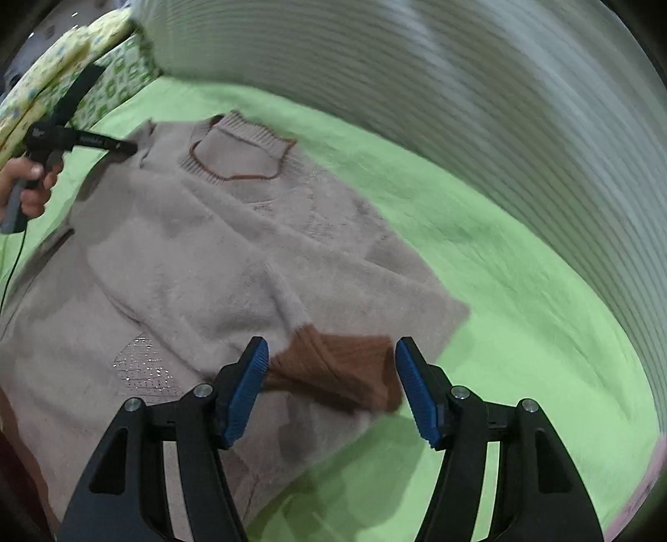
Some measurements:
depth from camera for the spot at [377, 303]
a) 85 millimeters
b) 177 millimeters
b
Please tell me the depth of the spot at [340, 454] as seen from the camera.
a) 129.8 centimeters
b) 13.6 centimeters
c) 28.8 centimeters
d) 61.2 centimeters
b
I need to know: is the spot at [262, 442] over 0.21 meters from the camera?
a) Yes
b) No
b
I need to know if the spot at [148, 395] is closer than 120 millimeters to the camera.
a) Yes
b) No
b
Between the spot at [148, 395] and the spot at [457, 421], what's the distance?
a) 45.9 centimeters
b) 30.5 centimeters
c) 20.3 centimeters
c
